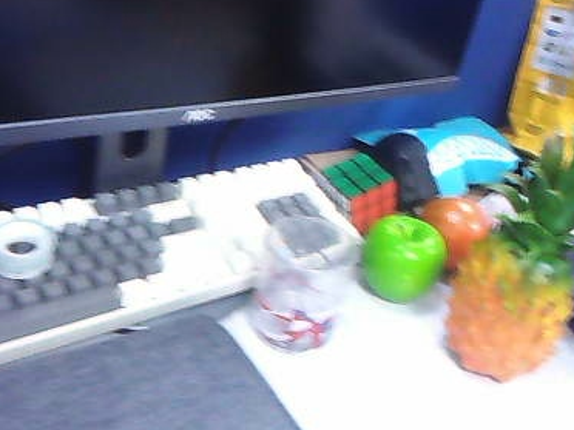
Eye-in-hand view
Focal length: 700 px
Q1. If the pineapple is handed over to where the green apple sits, which way does it travel in the image, left or right?
A1. left

Q2. To put the green apple on the opposite side of the pineapple in the camera's view, should it be moved left or right?
A2. right

